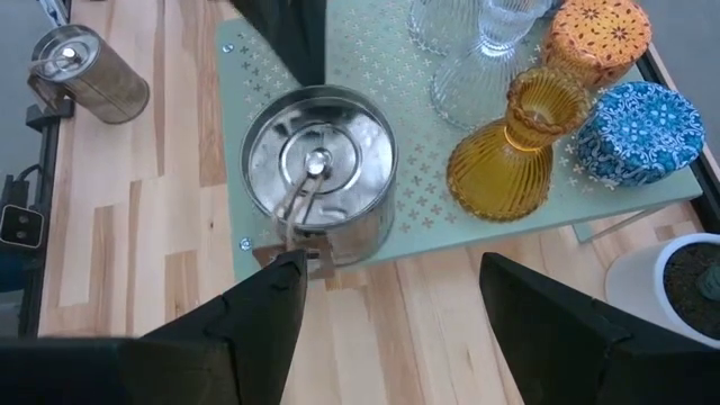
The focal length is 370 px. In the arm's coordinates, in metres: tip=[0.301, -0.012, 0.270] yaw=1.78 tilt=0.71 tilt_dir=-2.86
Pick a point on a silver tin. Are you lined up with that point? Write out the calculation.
Silver tin: pixel (83, 68)
Spot straight below the gripper: (387, 315)
Gap right in the image ≈ -0.318 m
Gap up in the image ≈ 0.244 m
Image right, in the arm's axes = (cos(yaw), sin(yaw)) = (cos(1.78), sin(1.78)) = (-0.208, 0.978)
Image up, in the arm's axes = (-sin(yaw), cos(yaw)) = (-0.978, -0.208)
Move = gap right × image right + gap up × image up = -0.318 × (-0.208, 0.978) + 0.244 × (-0.978, -0.208) = (-0.172, -0.362) m
Target = tip + move = (0.301, -0.012) + (-0.172, -0.362) = (0.129, -0.374) m
Distance to move = √((-0.172)² + (-0.362)²) = 0.401 m
Lined up (within 0.02 m)? 0.401 ≥ 0.02, so no
